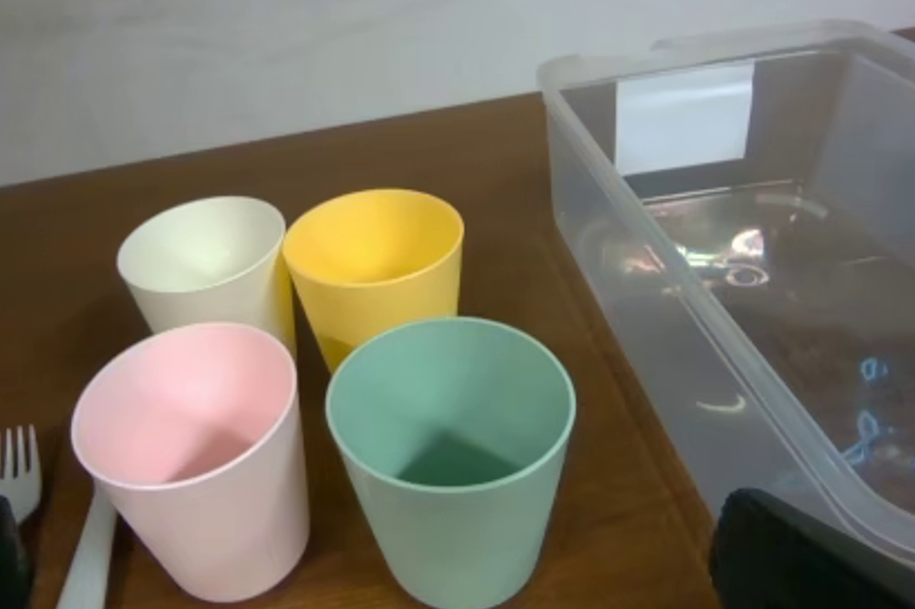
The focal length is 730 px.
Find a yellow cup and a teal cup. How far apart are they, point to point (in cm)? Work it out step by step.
Yellow cup: pixel (378, 239), depth ≈ 34.6 cm
Teal cup: pixel (451, 389), depth ≈ 26.8 cm
Offset in the image plane ≈ 6.5 cm
Depth offset = 34.6 - 26.8 = 7.8 cm
Straight-line distance = sqrt(offset in the image plane^2 + depth offset^2) = sqrt(6.5^2 + 7.8^2) = 10.2 cm
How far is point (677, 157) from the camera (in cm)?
43.8
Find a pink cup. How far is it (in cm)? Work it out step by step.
Location: (188, 416)
Edges: (176, 328), (202, 599)
Span in the image = sqrt((202 - 176)^2 + (599 - 328)^2) = 272 px
Physical span ≈ 9.9 cm
Depth = focal length * physical span / span in the image = 730 * 9.9 / 272 = 26.6 cm
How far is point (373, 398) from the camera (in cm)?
25.6
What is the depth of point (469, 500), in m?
0.200
